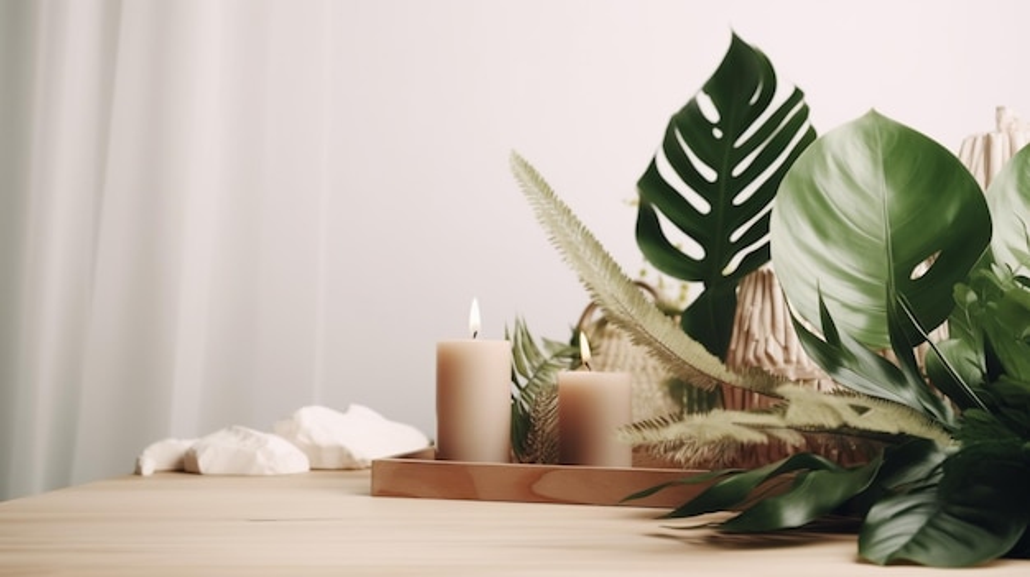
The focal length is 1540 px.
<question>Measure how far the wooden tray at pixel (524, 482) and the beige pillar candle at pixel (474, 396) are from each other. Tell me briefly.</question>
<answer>That's roughly 0.4 feet.</answer>
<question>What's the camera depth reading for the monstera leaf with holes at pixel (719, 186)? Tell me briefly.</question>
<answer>It's about 5.2 feet away.</answer>
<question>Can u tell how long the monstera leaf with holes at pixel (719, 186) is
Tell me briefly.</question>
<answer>Approximately 1.0 feet.</answer>
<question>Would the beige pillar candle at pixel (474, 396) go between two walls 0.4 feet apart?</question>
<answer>Yes.</answer>
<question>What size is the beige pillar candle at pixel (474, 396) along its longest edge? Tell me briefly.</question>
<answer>Roughly 0.6 feet at its longest.</answer>
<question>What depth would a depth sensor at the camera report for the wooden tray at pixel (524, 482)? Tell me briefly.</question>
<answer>Around 5.2 feet.</answer>
